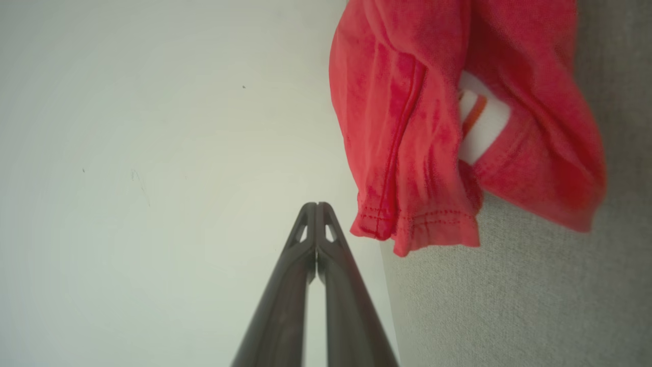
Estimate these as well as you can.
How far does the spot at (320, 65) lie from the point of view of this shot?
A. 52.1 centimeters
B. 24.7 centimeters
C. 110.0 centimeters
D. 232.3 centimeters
A
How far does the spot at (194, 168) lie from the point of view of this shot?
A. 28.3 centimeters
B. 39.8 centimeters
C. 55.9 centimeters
C
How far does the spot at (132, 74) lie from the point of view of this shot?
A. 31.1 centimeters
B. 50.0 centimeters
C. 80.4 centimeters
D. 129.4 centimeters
B
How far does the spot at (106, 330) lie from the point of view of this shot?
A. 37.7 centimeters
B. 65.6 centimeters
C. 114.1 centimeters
B
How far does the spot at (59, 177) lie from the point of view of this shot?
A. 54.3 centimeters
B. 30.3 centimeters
A
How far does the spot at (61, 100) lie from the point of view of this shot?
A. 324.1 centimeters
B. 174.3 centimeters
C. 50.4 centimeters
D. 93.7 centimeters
C
